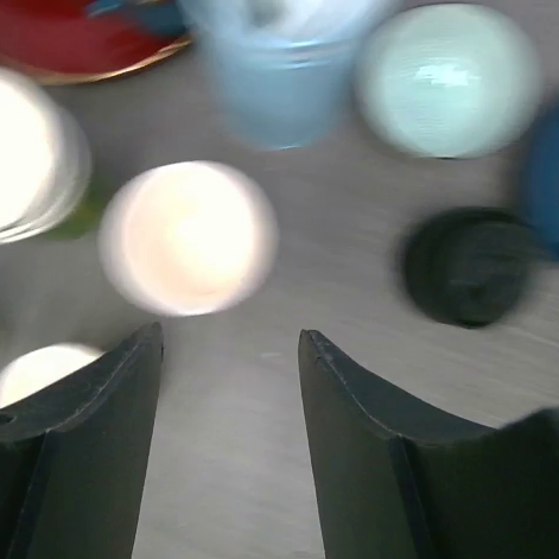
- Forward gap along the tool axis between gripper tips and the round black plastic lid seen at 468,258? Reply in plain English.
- To be level with the round black plastic lid seen at 468,258, the gripper must still advance 12.8 centimetres.
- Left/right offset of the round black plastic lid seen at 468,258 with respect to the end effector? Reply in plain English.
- Measured left/right from the fingertips, the round black plastic lid seen at 468,258 sits 15.5 centimetres right.
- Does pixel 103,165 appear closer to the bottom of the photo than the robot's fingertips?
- No.
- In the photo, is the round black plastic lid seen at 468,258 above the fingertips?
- Yes.
